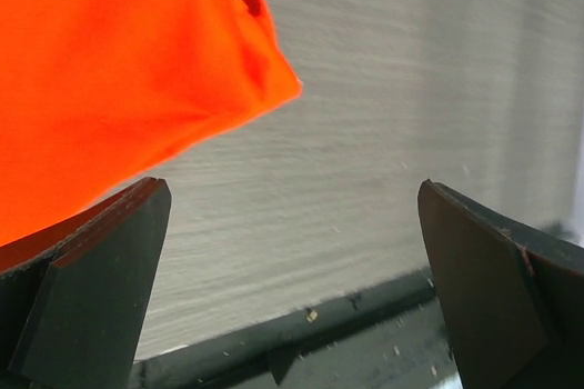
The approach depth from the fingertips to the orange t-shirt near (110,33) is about 0.077 m.
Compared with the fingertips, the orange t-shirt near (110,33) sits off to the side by 0.081 m left.
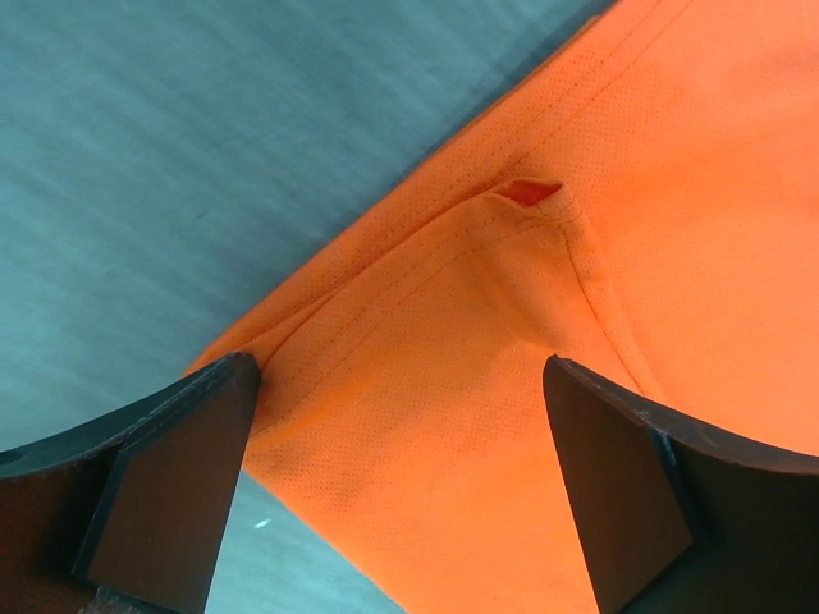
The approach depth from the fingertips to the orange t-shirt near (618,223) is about 0.046 m.
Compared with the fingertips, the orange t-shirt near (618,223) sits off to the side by 0.073 m right.
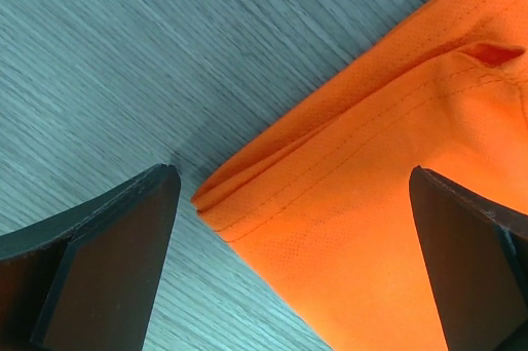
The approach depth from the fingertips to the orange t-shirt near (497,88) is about 0.026 m.
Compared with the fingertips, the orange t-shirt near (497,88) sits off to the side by 0.077 m right.
